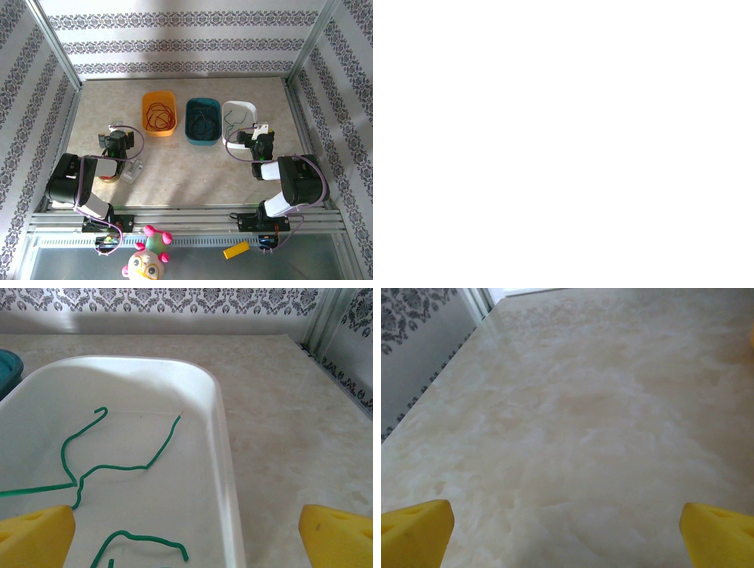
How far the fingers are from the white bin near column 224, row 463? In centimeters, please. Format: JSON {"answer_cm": 5.3}
